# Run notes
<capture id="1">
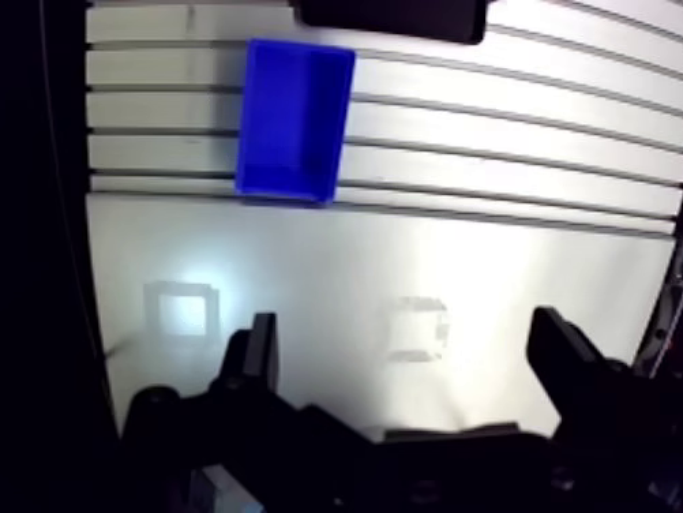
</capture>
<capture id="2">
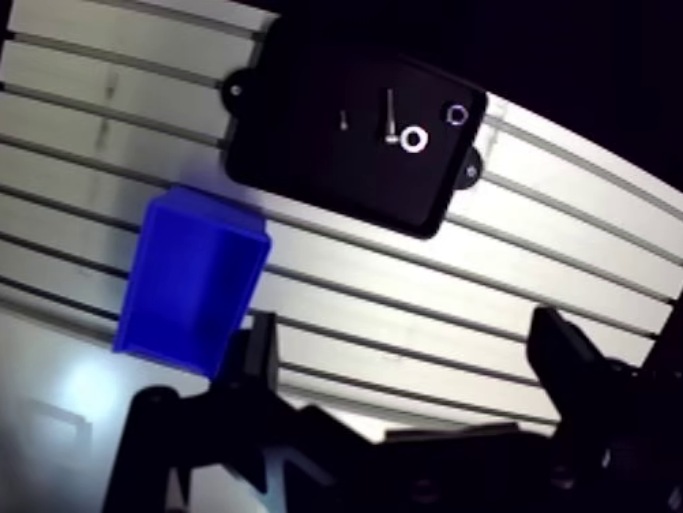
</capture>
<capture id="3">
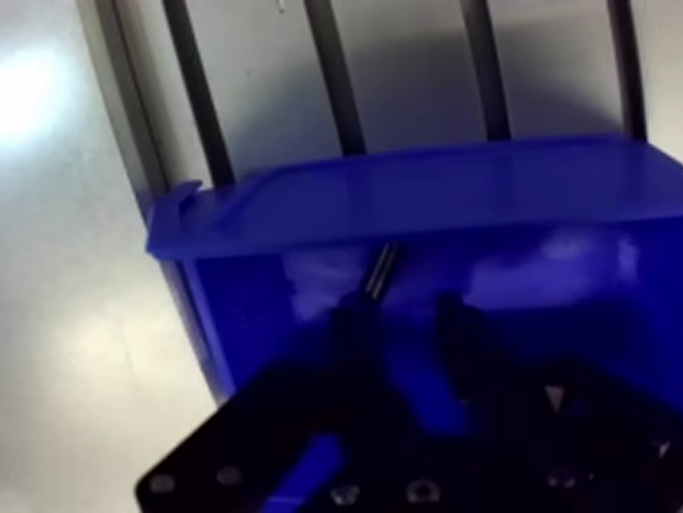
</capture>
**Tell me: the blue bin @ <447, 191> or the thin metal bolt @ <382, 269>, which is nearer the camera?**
Going with the blue bin.

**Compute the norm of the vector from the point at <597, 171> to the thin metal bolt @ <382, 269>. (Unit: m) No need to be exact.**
Roughly 0.08 metres in a straight line.

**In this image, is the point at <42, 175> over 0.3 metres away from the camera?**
no

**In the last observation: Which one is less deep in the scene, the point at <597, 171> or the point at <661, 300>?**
The point at <597, 171> is in front.

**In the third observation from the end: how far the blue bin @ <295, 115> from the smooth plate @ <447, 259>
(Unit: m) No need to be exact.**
That's roughly 0.25 metres.

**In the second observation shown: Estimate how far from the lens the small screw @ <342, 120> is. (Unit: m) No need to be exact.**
0.44 metres from the camera.

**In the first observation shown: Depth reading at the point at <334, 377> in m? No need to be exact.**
0.69 metres, roughly.

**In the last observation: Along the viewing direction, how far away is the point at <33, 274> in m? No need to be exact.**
0.21 metres or so.

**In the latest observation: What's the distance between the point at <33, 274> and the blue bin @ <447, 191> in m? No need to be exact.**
Roughly 0.19 metres.

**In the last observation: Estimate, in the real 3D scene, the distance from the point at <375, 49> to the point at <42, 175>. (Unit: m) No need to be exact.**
About 0.14 metres apart.

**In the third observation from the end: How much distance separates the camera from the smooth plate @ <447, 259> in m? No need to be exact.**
Looks like 0.64 metres.

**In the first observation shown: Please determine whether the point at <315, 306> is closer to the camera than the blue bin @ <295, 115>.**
no

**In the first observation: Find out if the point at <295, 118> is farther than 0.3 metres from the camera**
yes

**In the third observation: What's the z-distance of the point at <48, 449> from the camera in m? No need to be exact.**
0.27 metres from the camera.

